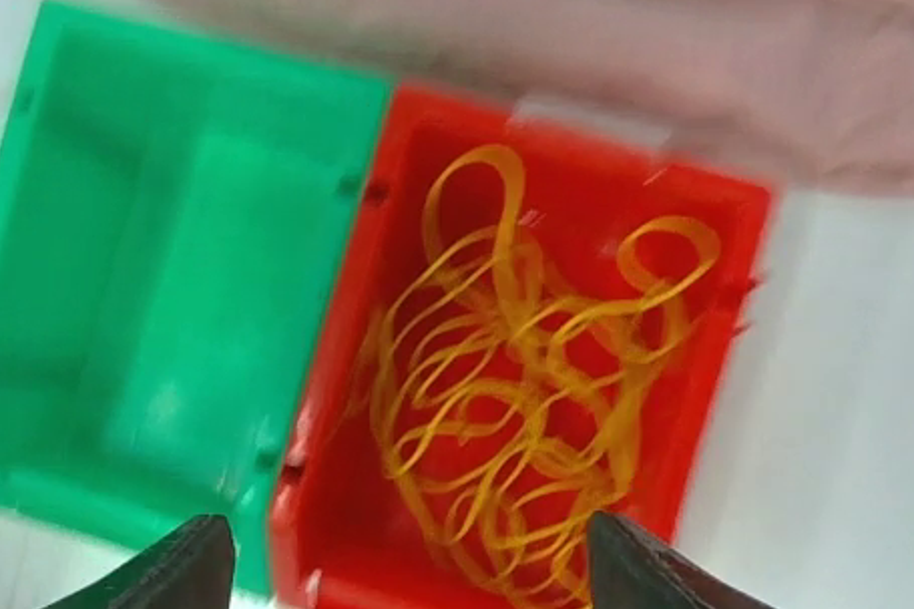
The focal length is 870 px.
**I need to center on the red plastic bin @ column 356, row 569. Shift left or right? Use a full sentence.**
In the photo, the red plastic bin is found to the left of the gripper.

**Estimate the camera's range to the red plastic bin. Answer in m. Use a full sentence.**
The depth of the red plastic bin is 0.316 m.

